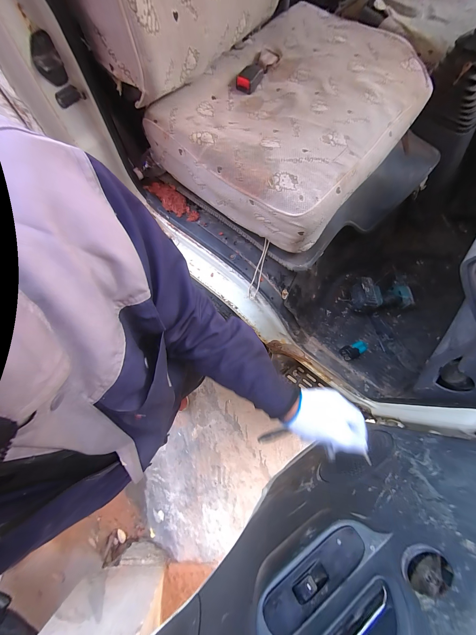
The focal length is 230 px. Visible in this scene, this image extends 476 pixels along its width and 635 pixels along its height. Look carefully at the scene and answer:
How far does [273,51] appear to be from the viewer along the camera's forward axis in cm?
65.2

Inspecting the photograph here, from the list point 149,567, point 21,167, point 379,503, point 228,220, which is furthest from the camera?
point 149,567

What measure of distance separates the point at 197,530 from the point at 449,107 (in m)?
1.823

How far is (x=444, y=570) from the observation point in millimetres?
262

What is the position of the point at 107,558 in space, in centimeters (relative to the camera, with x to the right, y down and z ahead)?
(-66.4, 122.2, 117.4)

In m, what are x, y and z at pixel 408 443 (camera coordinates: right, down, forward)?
(0.327, 0.241, 0.442)

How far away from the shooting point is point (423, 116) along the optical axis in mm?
652

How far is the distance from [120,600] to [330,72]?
1.837 meters

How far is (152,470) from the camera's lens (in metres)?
1.231

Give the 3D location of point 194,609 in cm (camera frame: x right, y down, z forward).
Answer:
(-7.6, 51.1, 40.6)

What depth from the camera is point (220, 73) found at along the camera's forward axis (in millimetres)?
631

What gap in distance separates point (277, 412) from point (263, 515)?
32.3 cm

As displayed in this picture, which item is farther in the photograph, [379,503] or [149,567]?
[149,567]

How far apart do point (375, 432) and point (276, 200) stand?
57.4 cm

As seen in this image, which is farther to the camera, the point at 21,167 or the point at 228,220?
the point at 228,220

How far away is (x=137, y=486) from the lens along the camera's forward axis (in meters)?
1.314

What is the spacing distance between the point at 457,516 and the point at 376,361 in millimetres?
584

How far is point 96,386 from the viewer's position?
0.213 meters

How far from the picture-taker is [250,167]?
0.489 m

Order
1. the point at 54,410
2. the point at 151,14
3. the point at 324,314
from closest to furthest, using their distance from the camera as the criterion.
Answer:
1. the point at 54,410
2. the point at 151,14
3. the point at 324,314

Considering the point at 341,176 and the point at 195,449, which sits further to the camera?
the point at 195,449

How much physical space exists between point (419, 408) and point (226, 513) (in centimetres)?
103.8

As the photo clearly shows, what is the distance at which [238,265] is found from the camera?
674mm
